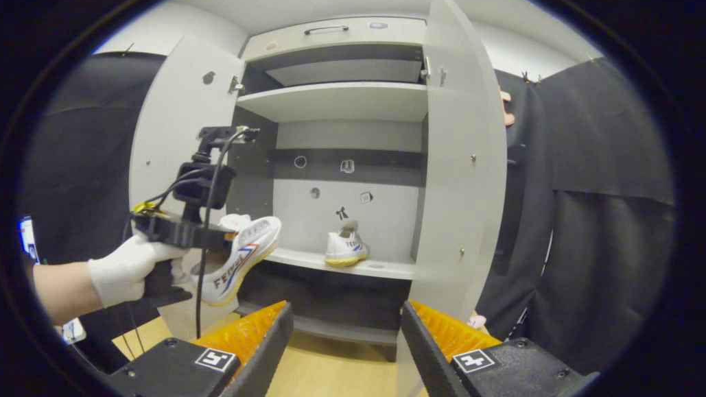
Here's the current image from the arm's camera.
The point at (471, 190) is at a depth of 19 cm.
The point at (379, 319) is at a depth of 51 cm.
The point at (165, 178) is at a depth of 30 cm.
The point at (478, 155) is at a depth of 18 cm.
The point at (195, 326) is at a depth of 32 cm.
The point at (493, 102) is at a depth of 15 cm.
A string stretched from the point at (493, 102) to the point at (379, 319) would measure 60 cm.
